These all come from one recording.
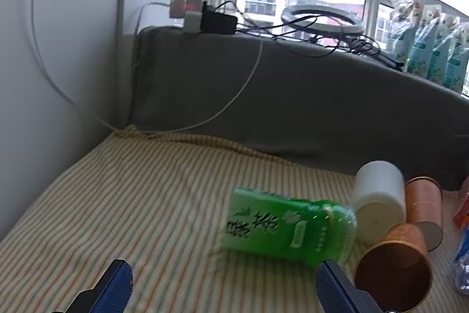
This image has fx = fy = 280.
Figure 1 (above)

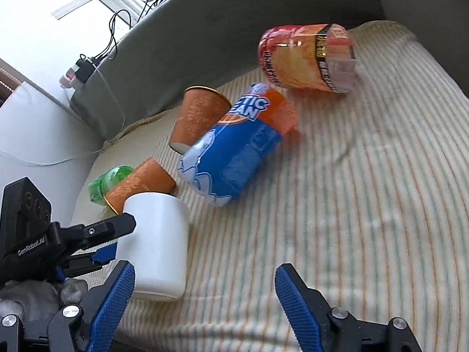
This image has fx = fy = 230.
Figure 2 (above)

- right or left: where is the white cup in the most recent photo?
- Left
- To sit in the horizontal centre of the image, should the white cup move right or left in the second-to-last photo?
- Left
